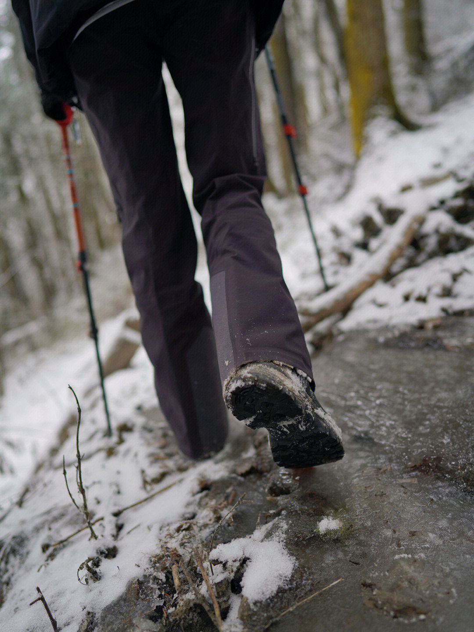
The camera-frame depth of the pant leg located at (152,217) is eight hundred forty-three millimetres.
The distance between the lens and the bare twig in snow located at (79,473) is seven hundred sixty-eight millimetres.
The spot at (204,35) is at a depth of seven hundred sixty-six millimetres.
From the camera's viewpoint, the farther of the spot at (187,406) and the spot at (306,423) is the spot at (187,406).
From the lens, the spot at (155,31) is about seven hundred ninety-seven millimetres away.
